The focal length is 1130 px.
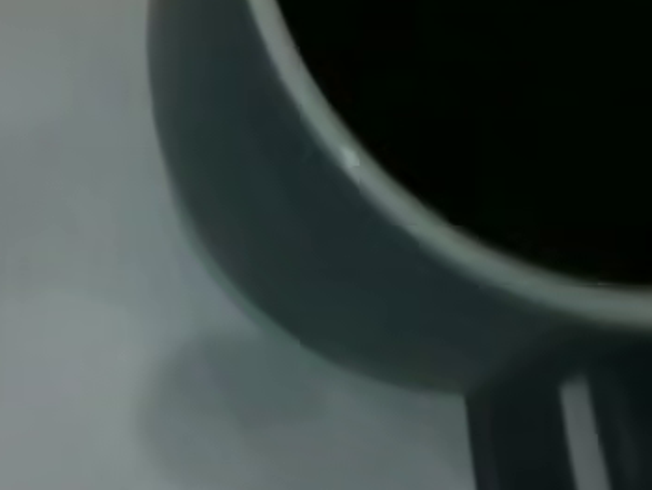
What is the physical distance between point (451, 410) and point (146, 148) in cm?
7.3

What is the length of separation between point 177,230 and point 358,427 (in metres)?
0.05

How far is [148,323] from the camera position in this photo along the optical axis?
19.9cm

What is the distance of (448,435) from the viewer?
0.674 ft

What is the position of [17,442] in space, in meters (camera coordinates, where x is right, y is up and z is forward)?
(-0.053, -0.034, 0.194)

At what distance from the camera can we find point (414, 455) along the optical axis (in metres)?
0.20

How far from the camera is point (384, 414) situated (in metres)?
0.20

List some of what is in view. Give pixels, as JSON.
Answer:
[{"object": "cup", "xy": [261, 222]}]

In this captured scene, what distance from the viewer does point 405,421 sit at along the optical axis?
204mm

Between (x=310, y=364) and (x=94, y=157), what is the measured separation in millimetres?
53

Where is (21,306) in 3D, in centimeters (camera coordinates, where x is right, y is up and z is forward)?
(-5.3, -1.1, 19.7)

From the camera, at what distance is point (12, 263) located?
0.20m

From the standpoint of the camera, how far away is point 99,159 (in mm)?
202

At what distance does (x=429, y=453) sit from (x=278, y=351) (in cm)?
3.3

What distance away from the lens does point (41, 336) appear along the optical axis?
0.20 meters
